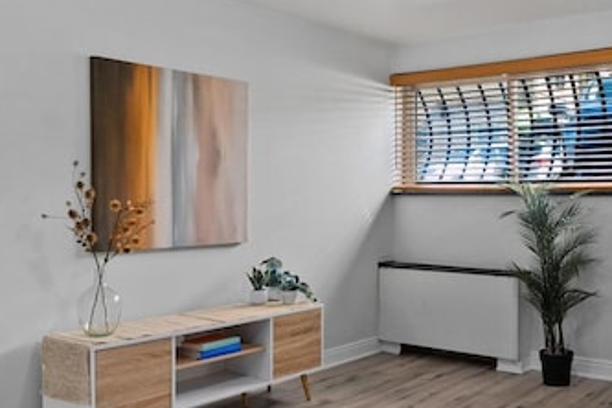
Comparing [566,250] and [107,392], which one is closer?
[107,392]

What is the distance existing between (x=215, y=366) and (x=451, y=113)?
2611 millimetres

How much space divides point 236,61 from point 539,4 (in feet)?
6.43

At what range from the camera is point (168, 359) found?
3627 millimetres

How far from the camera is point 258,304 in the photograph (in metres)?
4.36

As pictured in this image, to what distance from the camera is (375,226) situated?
5.56 m

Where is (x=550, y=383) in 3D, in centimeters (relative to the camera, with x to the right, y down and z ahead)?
(158, 117, 440)

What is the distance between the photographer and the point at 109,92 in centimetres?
387

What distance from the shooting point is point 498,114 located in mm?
5141

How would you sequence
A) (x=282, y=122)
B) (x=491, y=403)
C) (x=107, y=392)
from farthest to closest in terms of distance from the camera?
(x=282, y=122), (x=491, y=403), (x=107, y=392)

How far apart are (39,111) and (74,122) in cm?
18

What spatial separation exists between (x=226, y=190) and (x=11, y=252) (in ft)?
4.17

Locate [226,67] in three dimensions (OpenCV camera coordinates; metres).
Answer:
(-0.47, -0.84, 4.47)

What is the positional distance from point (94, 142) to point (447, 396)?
250cm

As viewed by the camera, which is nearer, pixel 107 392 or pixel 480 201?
pixel 107 392

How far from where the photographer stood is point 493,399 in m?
4.16

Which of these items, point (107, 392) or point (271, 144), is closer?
point (107, 392)

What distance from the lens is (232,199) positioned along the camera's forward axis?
4.46m

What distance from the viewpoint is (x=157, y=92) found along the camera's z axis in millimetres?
4063

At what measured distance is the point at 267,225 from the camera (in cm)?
473

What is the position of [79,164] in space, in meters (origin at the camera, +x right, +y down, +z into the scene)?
(-1.13, -0.20, 3.80)

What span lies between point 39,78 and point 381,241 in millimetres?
2865

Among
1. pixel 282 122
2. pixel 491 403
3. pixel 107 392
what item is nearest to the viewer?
pixel 107 392
